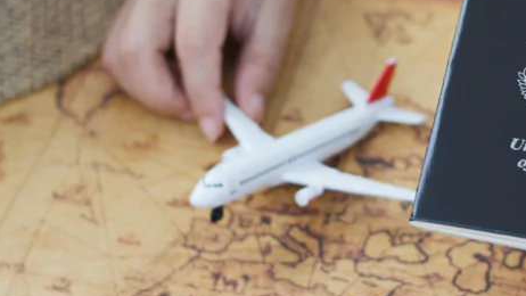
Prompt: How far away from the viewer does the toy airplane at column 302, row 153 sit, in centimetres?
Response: around 48.6cm

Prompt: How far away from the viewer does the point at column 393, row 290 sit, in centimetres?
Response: around 45.6cm

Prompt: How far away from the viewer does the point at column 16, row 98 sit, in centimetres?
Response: around 51.6cm

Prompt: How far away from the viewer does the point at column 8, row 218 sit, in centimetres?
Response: around 47.5cm

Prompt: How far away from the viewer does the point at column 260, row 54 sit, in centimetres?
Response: around 51.8cm

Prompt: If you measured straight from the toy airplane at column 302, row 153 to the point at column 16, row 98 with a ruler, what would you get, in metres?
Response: around 0.124m

